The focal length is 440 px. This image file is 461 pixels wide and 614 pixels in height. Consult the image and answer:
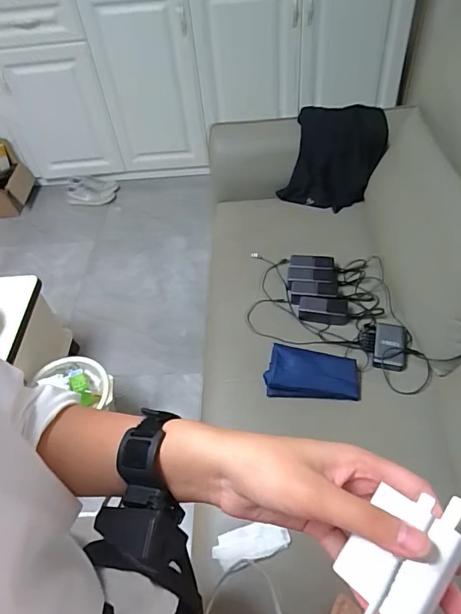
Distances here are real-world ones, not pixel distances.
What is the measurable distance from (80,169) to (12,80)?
0.546 meters

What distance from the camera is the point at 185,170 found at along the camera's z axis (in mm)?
2536

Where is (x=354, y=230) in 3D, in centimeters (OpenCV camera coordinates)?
(43.2, -26.9, 153.9)

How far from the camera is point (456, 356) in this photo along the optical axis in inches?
41.38

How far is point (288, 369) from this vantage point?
109.6 centimetres

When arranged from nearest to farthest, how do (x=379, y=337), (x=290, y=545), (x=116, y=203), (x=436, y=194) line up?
1. (x=290, y=545)
2. (x=379, y=337)
3. (x=436, y=194)
4. (x=116, y=203)

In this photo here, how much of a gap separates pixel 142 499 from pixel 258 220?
1393 millimetres

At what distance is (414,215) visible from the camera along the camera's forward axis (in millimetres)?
1408

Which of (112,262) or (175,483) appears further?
(112,262)

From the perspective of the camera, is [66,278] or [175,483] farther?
[66,278]

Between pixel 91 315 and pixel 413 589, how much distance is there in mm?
1872

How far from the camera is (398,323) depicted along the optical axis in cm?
120.7

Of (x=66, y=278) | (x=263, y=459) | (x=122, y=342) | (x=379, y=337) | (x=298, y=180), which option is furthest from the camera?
(x=66, y=278)

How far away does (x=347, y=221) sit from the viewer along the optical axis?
61.25 inches

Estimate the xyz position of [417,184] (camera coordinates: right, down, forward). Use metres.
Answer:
(0.598, -0.394, 1.409)

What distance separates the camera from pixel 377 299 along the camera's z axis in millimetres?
1266

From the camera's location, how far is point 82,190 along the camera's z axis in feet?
8.429

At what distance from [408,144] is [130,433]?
142.0 cm

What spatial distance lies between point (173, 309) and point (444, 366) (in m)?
1.171

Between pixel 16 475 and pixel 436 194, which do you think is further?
pixel 436 194

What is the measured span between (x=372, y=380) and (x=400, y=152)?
79.1 cm

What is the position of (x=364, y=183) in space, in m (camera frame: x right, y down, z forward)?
(0.464, -0.427, 1.521)

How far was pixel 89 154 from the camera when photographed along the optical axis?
2597mm
